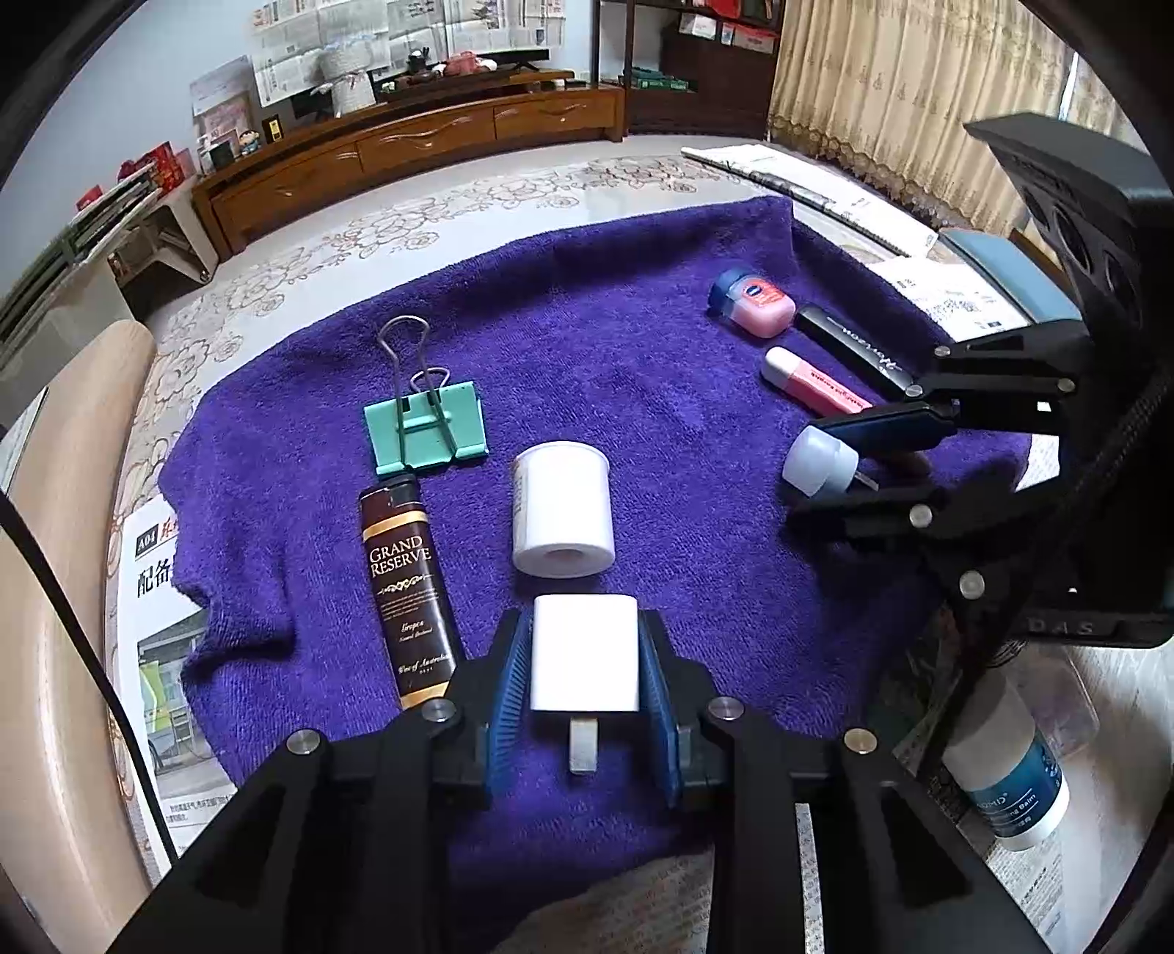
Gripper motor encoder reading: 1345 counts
Q: The white cylinder at <562, 509> — how long is it? Round it. Use a full sentence.
A: The real-world length of the white cylinder at <562, 509> comes to approximately 4 centimetres.
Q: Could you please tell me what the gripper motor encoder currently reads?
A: The gripper motor encoder reads 1345 counts.
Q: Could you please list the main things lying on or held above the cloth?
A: There is a green binder clip, a dark brown Grand Reserve item, a white roll, a white block in the gripper, a small pink and blue container, a pink tube, a black item and a translucent cap-like item.
Q: The white cylinder at <562, 509> — how wide is it in reality? Round it. Use a full sentence.
A: The true width of the white cylinder at <562, 509> is 3 centimetres.
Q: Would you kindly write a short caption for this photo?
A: A gripper holds a white block above a purple towel scattered with small household items.
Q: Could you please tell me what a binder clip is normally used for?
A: Holding sheets of paper together
